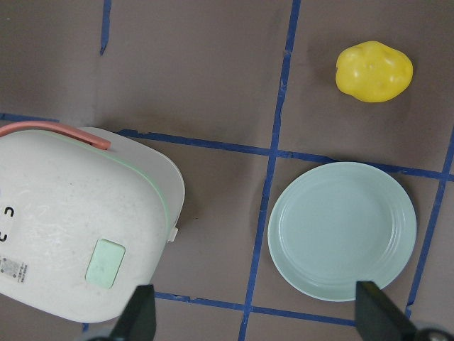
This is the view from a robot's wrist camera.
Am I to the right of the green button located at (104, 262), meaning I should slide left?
Yes

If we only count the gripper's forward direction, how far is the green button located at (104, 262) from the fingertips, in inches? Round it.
5 inches

